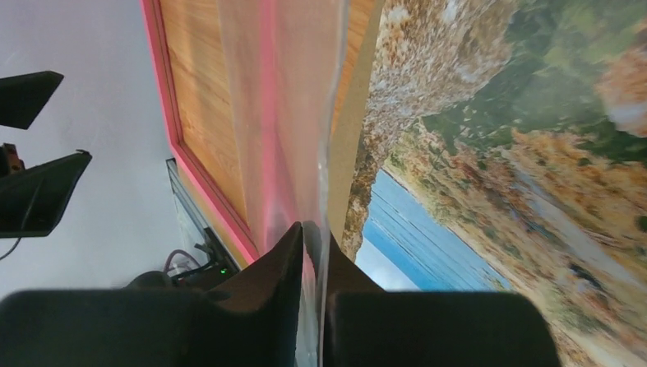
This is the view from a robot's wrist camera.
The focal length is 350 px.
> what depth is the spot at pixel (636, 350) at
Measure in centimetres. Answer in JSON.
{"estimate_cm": 11.2}
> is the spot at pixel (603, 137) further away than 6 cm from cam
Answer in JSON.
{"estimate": true}
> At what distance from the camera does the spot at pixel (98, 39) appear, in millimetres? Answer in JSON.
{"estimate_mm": 544}
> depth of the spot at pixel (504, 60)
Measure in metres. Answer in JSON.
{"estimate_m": 0.118}
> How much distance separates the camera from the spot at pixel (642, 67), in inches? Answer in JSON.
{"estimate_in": 3.6}
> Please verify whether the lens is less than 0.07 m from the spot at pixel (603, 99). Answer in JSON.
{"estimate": false}
